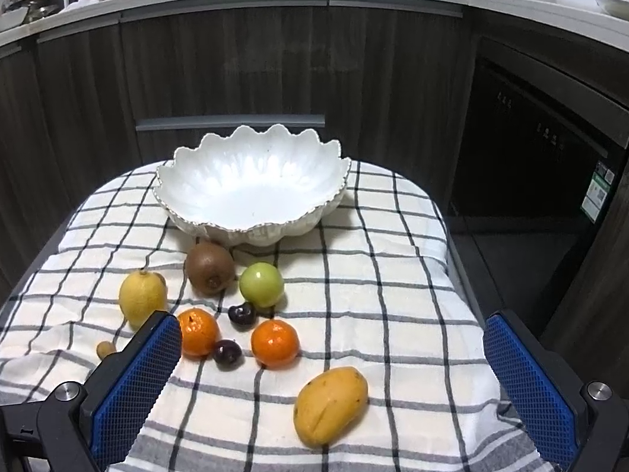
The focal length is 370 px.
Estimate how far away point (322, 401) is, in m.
0.263
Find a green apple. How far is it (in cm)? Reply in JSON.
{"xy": [261, 284], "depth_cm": 36.7}
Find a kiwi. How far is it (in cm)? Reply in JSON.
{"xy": [209, 266], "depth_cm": 37.9}
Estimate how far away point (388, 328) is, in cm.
36.7
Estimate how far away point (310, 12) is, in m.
0.846
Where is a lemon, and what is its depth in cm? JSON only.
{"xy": [141, 297], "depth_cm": 32.2}
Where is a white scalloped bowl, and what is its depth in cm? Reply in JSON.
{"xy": [256, 186], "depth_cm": 58.7}
